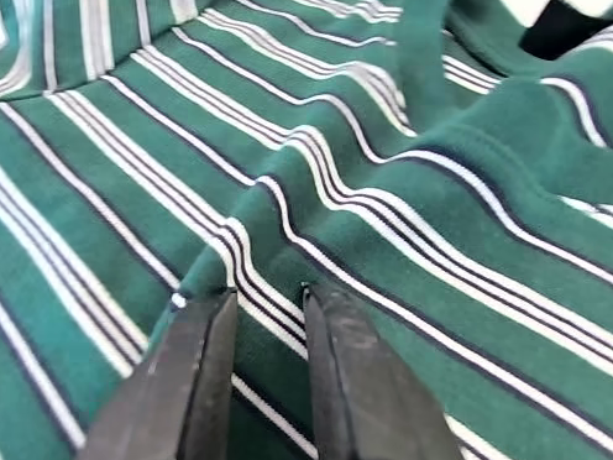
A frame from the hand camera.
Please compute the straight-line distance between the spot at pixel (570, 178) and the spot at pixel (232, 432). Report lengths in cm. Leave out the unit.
11.4

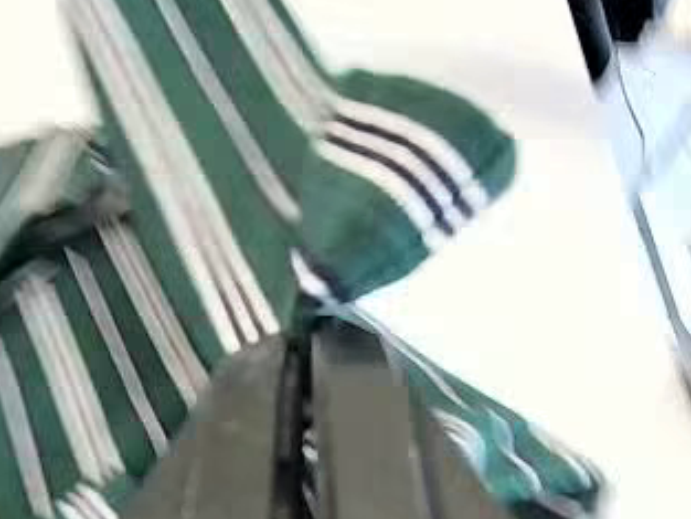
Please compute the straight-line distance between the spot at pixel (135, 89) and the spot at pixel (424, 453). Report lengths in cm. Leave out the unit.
10.3

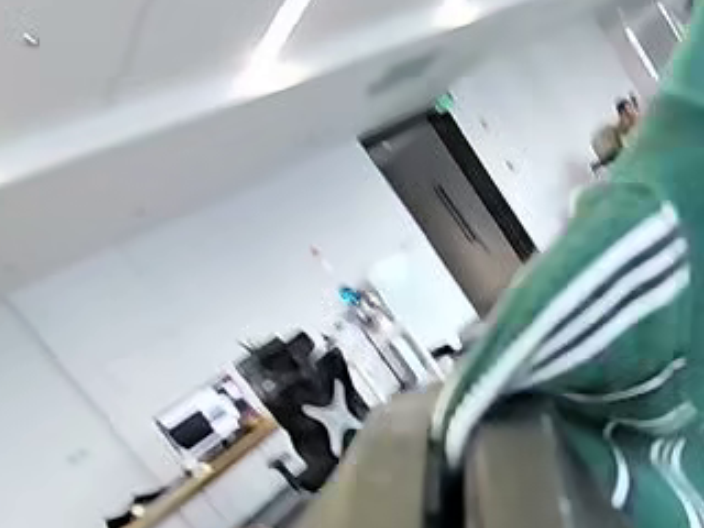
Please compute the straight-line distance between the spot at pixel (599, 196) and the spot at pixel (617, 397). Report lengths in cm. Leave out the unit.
2.7

